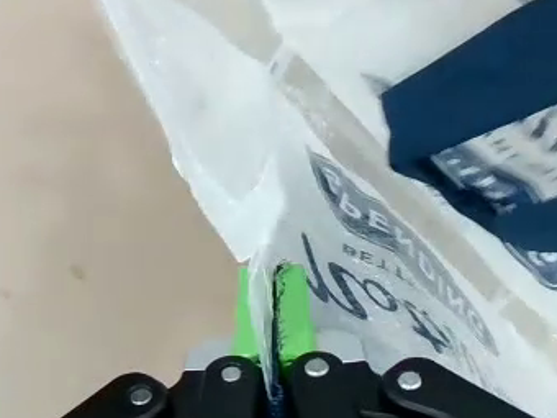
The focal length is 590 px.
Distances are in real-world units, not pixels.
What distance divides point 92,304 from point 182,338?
0.066m

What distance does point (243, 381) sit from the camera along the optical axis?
0.347 ft

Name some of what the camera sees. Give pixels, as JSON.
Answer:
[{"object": "navy handle", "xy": [549, 58]}]

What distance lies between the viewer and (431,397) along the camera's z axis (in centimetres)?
9.9

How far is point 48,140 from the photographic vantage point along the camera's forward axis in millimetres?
374

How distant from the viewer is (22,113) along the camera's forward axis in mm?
370

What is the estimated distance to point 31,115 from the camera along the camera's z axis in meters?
0.371

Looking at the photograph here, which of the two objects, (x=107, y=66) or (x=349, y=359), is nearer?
(x=349, y=359)

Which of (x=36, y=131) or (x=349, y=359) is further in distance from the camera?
(x=36, y=131)

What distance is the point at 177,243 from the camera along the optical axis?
1.283 ft

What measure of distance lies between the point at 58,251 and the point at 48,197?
0.122 feet

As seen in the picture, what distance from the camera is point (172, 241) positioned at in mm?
391

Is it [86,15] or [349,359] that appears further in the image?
[86,15]

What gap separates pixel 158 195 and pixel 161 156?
1.02 inches

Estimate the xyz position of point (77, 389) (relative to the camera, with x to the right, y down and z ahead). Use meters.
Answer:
(-0.144, 0.132, 0.399)

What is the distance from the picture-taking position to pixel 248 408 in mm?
98

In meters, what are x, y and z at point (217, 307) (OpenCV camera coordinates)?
(-0.042, 0.067, 0.399)

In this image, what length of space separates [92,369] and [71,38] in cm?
22.8
